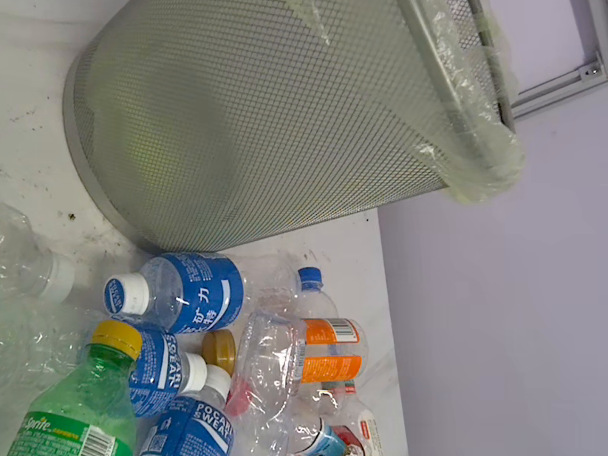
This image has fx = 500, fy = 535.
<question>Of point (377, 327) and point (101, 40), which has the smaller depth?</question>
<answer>Point (101, 40)</answer>
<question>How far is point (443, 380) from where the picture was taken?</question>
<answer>~0.85 m</answer>
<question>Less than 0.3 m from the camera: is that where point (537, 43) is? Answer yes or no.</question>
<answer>No</answer>
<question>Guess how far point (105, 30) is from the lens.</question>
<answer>~0.38 m</answer>
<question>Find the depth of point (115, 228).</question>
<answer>~0.41 m</answer>
